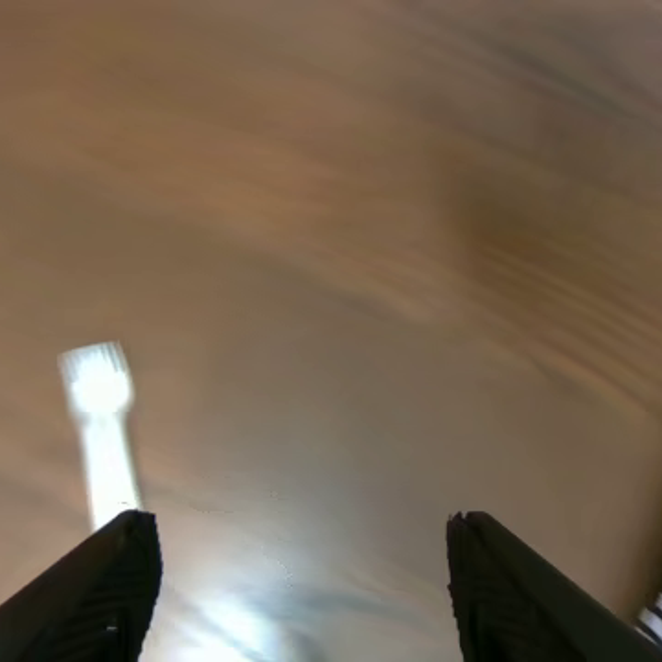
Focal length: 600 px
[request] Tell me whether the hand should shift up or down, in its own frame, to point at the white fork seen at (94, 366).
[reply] Down
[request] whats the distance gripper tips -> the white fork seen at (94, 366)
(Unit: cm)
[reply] About 38.4 cm
